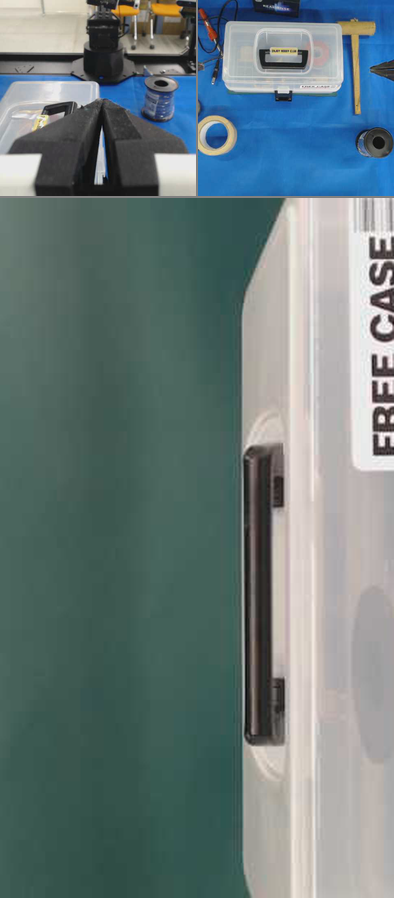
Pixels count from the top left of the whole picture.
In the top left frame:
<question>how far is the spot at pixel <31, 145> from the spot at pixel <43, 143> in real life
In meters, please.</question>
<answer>It's about 0.003 meters.</answer>
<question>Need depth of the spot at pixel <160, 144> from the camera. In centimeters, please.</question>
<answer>Maybe 6.3 centimeters.</answer>
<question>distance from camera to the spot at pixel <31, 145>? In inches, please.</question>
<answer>Looks like 2.5 inches.</answer>
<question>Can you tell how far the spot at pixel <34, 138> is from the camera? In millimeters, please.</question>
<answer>Its depth is about 66 millimeters.</answer>
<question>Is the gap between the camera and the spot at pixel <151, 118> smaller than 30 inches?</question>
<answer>Yes.</answer>
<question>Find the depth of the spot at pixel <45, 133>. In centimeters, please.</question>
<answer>7.1 centimeters or so.</answer>
